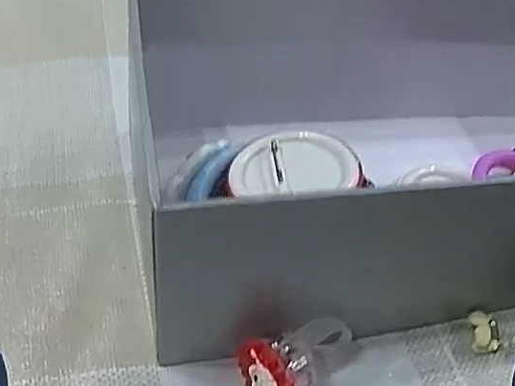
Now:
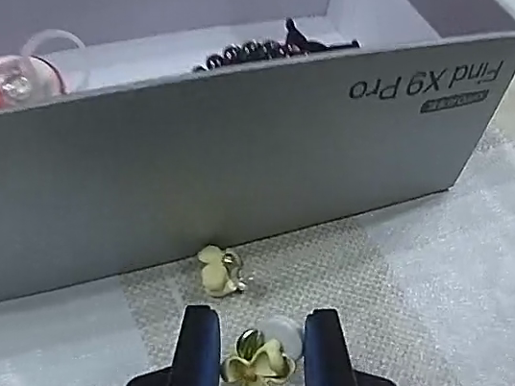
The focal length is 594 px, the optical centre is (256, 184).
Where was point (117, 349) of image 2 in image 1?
out of view
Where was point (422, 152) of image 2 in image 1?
out of view
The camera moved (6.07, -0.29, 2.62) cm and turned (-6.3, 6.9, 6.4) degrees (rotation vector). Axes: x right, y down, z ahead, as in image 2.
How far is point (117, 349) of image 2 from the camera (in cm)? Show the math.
Match in image 1: out of view, so can't triangulate
Depth ≈ 13.8 cm
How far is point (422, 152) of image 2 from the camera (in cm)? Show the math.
Match in image 1: out of view, so can't triangulate
Depth ≈ 16.0 cm
